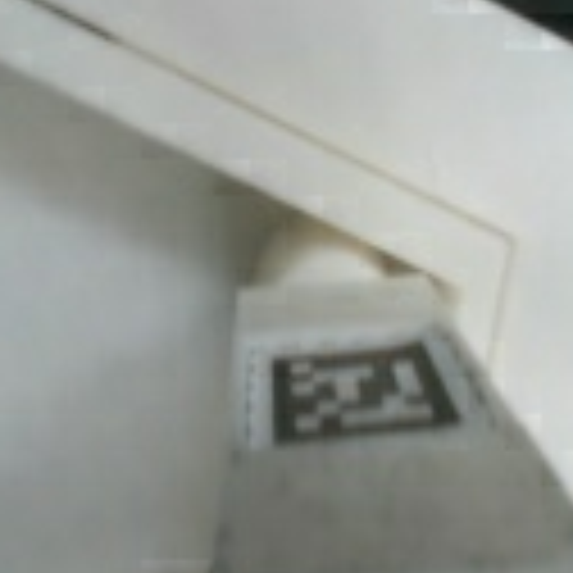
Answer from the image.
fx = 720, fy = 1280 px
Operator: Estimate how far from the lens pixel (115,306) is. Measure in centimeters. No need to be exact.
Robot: About 15 centimeters.
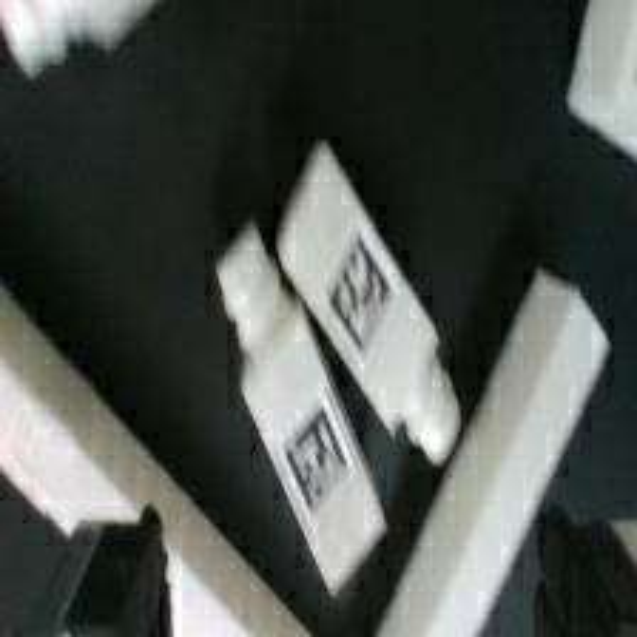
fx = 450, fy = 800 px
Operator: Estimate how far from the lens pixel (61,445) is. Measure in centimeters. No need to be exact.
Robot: About 18 centimeters.
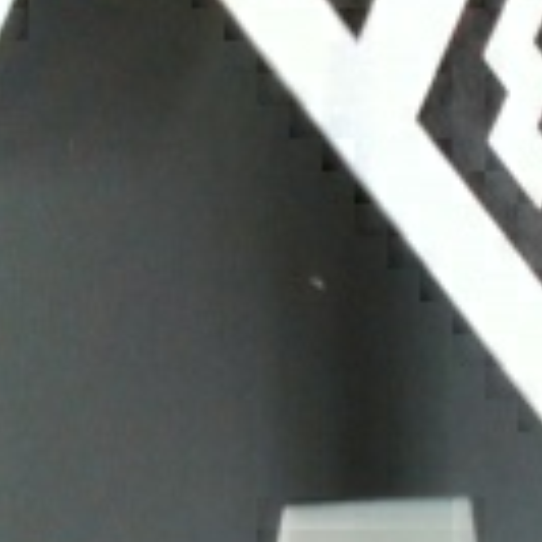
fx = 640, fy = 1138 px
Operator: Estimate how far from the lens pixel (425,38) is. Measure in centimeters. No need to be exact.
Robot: About 12 centimeters.
